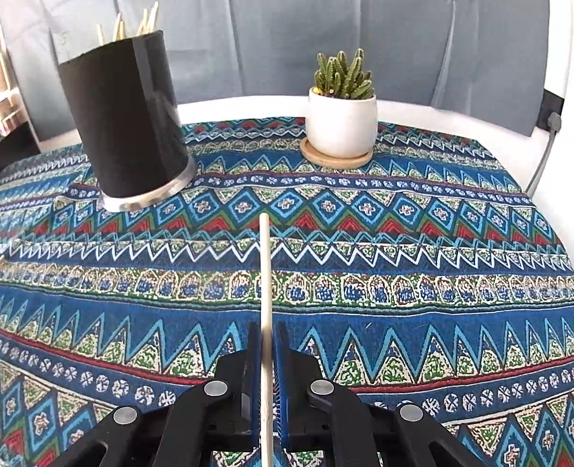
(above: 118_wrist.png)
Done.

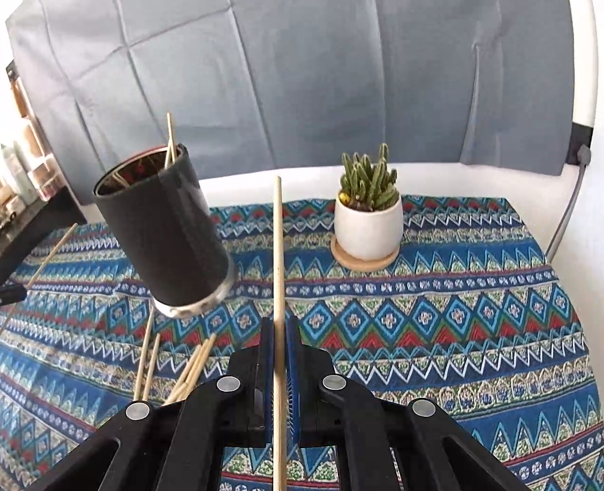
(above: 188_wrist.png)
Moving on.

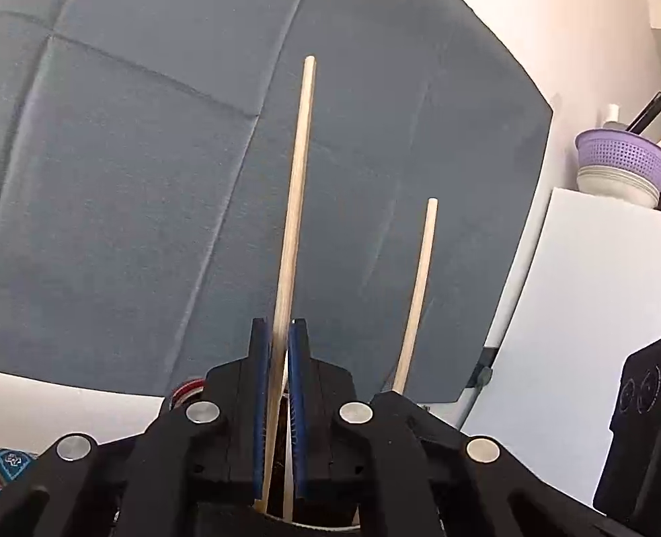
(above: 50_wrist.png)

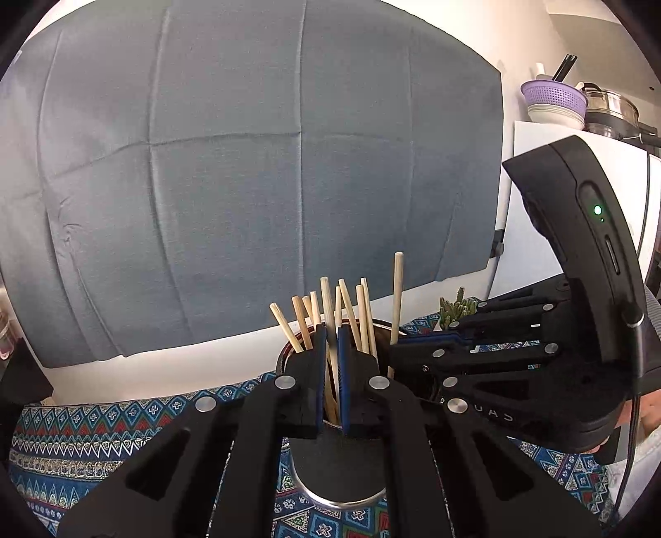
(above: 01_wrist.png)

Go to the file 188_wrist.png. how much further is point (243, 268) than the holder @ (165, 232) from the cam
That's about 10.9 centimetres.
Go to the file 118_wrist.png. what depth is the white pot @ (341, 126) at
The white pot @ (341, 126) sits about 27.4 centimetres away.
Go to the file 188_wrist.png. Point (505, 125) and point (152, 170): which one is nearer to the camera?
It's point (152, 170).
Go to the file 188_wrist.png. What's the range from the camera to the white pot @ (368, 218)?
The white pot @ (368, 218) sits about 28.5 centimetres away.
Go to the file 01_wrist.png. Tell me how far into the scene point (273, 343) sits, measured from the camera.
Maybe 43.6 centimetres.
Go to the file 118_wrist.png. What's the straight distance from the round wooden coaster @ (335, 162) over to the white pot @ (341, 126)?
Around 4.0 centimetres.
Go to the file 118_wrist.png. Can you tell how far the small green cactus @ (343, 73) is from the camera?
Roughly 26.2 centimetres.
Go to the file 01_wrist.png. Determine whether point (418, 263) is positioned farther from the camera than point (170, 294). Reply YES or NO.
YES
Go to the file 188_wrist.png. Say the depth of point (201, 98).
44.0 centimetres or so.
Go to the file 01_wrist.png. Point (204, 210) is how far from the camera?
Estimated at 30.3 centimetres.
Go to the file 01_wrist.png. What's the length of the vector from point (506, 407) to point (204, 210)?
Around 35.4 centimetres, point to point.
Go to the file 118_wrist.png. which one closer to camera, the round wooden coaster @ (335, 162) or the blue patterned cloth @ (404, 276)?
the blue patterned cloth
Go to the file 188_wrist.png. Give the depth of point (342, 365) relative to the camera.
It's 24.5 centimetres away.
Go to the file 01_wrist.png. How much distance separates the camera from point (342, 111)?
About 33.2 centimetres from the camera.
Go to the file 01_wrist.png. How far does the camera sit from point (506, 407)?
Roughly 6.2 centimetres.
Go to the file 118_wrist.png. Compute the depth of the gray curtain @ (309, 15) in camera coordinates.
Roughly 37.2 centimetres from the viewpoint.
